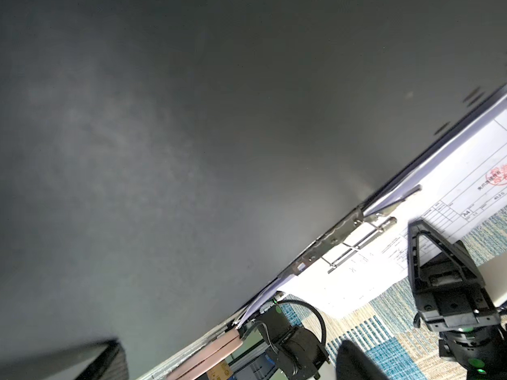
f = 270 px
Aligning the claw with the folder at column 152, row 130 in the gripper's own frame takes 1.1 centimetres left and 7.9 centimetres up.
